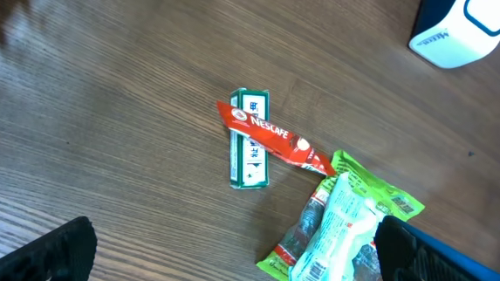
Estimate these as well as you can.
Of the scanner at <462, 17> and the small green pack at <250, 148>, the more distant from the viewpoint is the scanner.
The snack packet at <340, 227> has a depth from the camera of 10.8 inches.
The red Nescafe stick at <272, 137> is approximately 1.0 inches in width.
The scanner at <462, 17> and the small green pack at <250, 148> are 11.8 inches apart.
Looking through the camera, the red Nescafe stick at <272, 137> is about 10.9 inches away.
